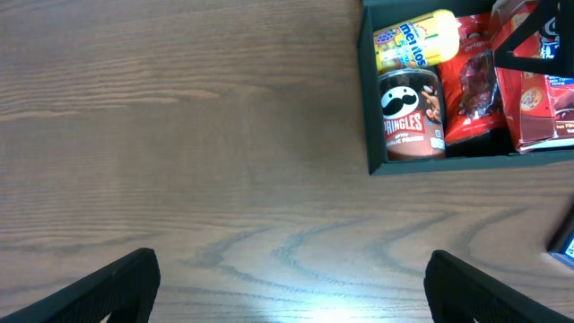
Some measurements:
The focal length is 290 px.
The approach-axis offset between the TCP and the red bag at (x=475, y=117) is 0.238 meters.
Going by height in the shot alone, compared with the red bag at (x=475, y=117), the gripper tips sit lower.
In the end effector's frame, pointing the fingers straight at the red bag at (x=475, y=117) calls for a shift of 0.206 meters to the right and 0.024 meters down.
